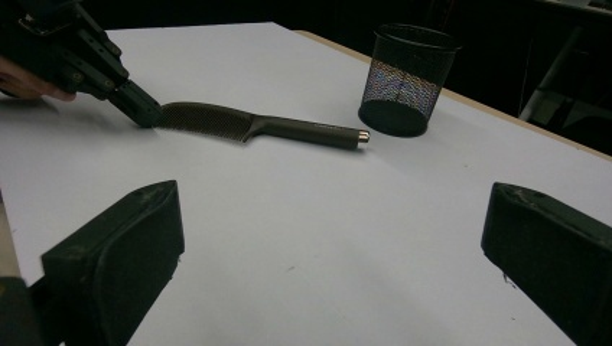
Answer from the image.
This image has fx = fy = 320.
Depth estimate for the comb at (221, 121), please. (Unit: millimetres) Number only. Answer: 306
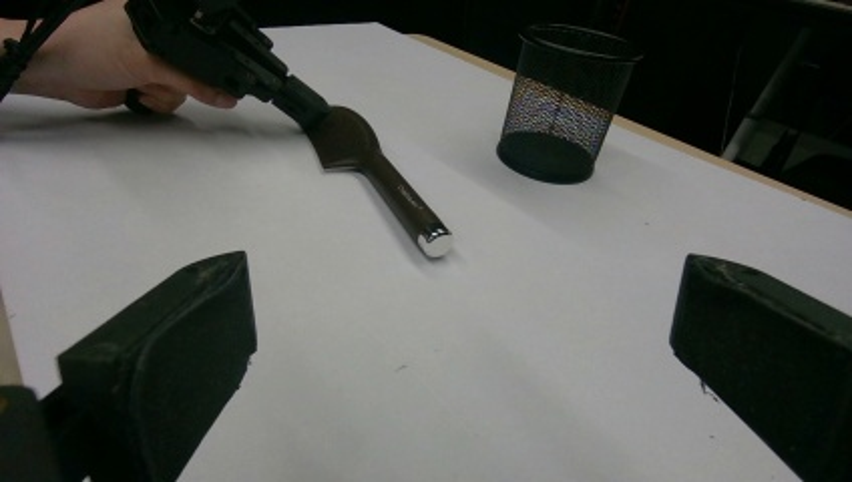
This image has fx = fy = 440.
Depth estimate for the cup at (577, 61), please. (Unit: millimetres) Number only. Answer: 286
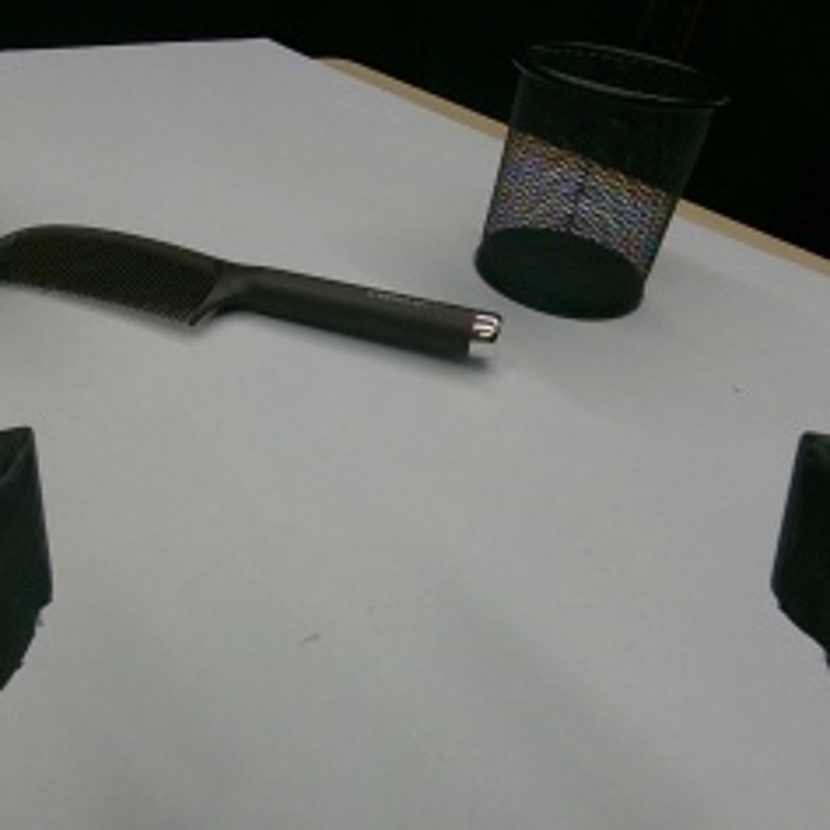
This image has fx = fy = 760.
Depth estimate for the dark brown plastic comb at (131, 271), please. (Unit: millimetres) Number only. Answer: 314
